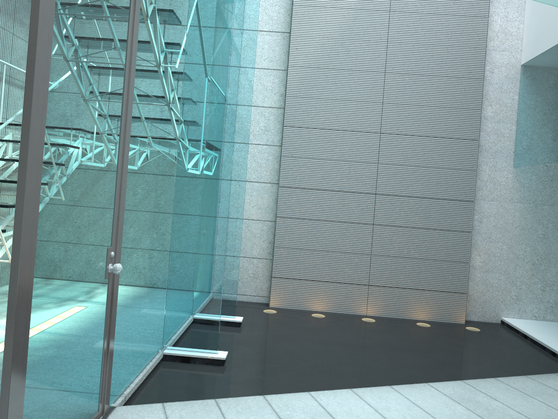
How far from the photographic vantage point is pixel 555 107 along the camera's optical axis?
4.31 m

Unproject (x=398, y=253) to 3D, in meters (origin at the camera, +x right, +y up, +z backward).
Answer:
(1.21, -0.62, -4.91)

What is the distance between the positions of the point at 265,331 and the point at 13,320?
2817mm

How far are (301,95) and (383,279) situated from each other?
2.06m

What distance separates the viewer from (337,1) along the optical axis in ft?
16.2

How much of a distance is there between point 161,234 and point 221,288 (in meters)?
0.56

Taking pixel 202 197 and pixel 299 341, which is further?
pixel 299 341

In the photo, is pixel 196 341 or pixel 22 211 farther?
pixel 196 341

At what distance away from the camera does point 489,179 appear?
16.6 ft

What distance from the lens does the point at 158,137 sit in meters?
2.82

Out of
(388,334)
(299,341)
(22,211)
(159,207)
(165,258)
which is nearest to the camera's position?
(22,211)

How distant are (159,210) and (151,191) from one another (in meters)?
0.24

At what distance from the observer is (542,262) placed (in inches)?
198

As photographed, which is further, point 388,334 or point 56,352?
point 388,334

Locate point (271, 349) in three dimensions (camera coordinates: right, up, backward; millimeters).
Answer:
(-59, -1175, -3612)

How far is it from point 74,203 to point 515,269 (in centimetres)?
464

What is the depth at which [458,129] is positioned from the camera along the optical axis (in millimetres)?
4891

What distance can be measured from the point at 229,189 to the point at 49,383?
175cm

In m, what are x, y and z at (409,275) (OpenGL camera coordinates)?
(1.33, -0.84, -4.91)

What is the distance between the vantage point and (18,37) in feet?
15.3

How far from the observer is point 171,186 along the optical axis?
3188 millimetres

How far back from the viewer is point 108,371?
90.0 inches

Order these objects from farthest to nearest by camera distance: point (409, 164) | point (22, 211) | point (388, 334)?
point (409, 164) > point (388, 334) > point (22, 211)
